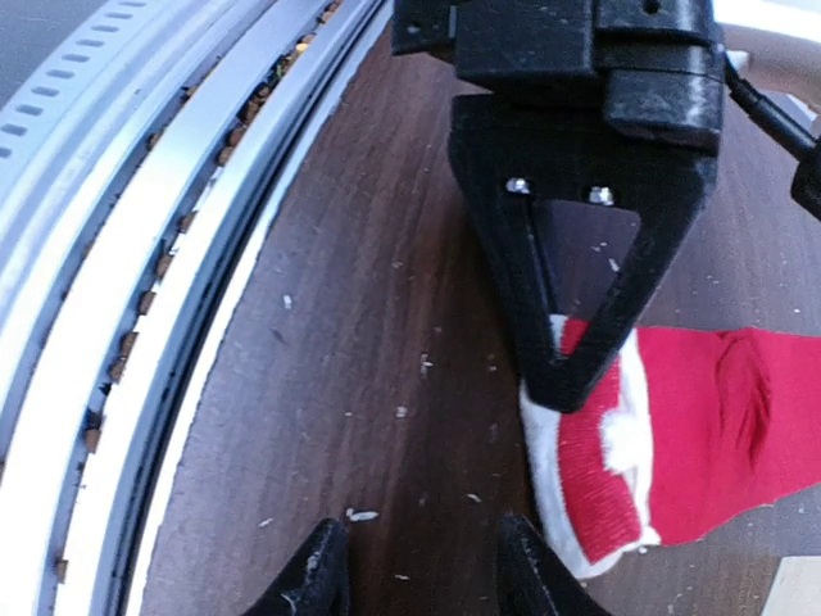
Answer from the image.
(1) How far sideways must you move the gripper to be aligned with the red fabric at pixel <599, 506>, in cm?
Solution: right 4.4
